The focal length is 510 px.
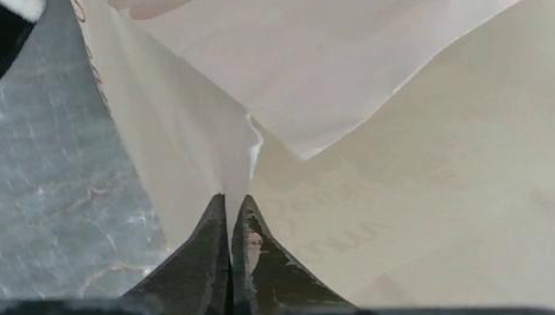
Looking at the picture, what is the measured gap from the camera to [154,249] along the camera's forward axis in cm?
39.8

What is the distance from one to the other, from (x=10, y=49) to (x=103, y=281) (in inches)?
7.30

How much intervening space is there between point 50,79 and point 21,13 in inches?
1.84

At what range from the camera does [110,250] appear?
38.4 cm

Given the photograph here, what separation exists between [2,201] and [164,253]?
0.126m

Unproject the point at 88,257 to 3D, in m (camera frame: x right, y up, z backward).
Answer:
(-0.143, -0.075, -0.378)

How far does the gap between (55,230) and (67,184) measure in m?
0.036

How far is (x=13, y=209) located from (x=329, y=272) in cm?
24.8

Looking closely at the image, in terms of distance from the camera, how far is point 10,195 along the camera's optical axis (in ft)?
1.123

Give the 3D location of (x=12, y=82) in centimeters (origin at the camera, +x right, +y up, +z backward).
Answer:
(-17.4, 4.9, -32.1)

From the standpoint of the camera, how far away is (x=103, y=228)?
377mm

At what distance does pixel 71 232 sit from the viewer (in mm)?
368

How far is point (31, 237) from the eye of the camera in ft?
1.171

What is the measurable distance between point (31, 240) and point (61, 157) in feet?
0.216

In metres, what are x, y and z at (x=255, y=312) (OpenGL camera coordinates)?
(-0.003, -0.021, -0.071)

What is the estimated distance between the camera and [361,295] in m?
0.200

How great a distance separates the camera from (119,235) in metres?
0.383

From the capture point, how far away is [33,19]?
0.306 m
